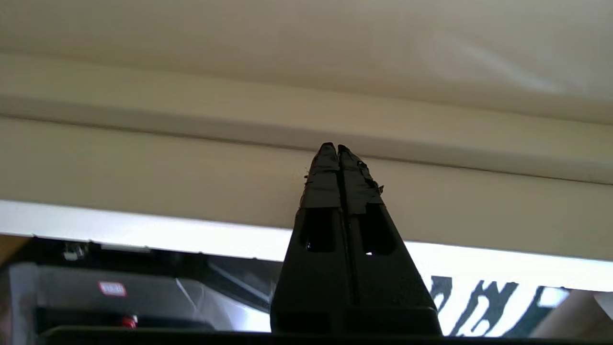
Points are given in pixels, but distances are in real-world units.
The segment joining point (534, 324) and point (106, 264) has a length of 95 cm.
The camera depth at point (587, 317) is 74 cm.
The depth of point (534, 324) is 75 cm.
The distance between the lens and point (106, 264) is 42 cm.
